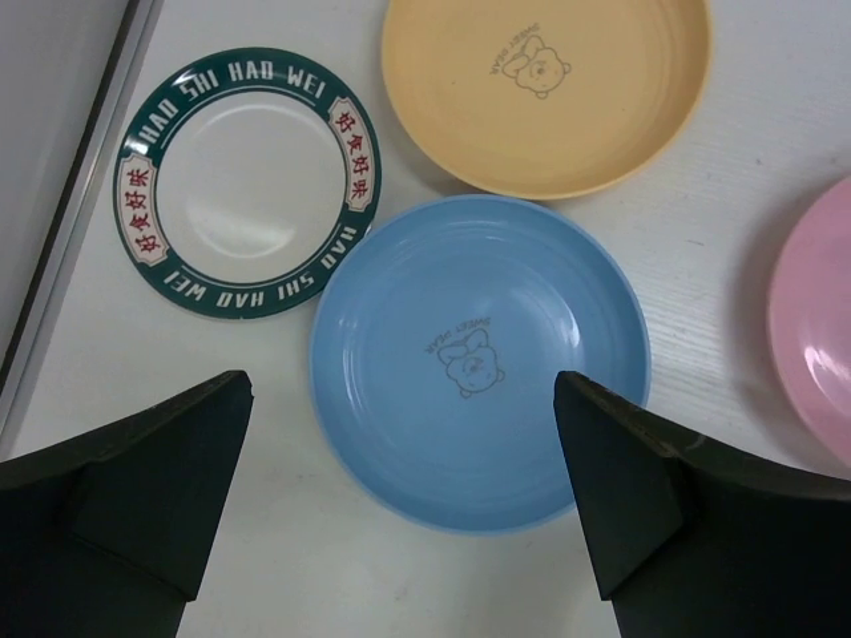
[request] Pretend the robot grabs the blue plate at (454, 318) and brings it to the green-rimmed plate at (249, 162). Does the gripper carry it left or right in the frame?
(A) left (B) right
[reply] A
[request] Is the hand placed to the right of the yellow-orange plate at (536, 99)?
(A) Yes (B) No
[reply] B
[request] The pink plate at (811, 286) left of the hand?
(A) No (B) Yes
[reply] A
[request] Does 22 cm of forward motion overshoot the blue plate at (454, 318), in terms of where the gripper's fingertips end up?
(A) Yes (B) No
[reply] A
[request] Pick down or up: on screen, which way is the green-rimmed plate at (249, 162) from the pink plate at (811, 286)?
(A) up (B) down
[reply] A
[request] Starting from the yellow-orange plate at (536, 99), which way in the image do you go to reach the blue plate at (454, 318): up or down?
(A) down (B) up
[reply] A
